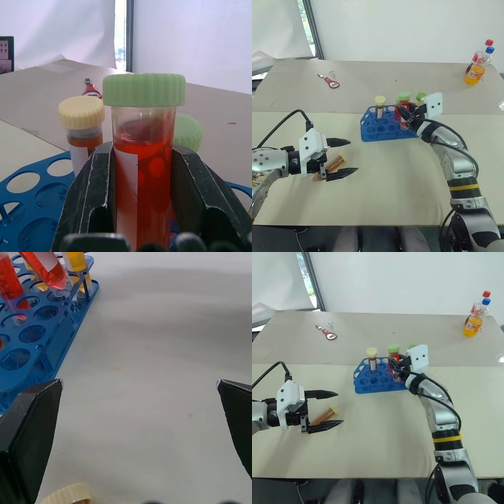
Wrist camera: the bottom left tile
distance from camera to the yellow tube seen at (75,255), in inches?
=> about 11.6 in
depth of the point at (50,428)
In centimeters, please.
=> about 8.5 cm
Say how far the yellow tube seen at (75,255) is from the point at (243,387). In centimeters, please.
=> about 28.5 cm
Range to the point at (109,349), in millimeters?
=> about 275 mm
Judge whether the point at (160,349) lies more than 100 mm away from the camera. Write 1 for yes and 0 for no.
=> 1
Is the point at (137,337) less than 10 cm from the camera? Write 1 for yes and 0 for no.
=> 0
